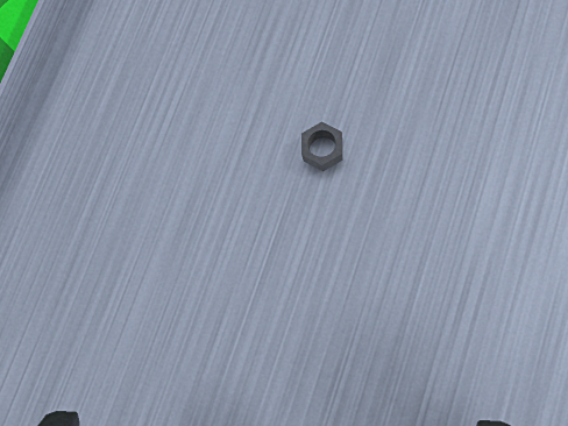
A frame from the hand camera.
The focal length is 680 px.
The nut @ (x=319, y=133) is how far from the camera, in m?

It's 0.222 m away.

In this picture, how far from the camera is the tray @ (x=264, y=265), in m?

0.218 m, roughly.

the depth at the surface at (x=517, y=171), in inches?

It's 8.5 in away.

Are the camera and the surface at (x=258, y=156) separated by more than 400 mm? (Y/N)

N

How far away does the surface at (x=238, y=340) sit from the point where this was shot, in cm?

About 21.3 cm.

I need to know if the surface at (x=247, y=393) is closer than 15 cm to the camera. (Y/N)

N

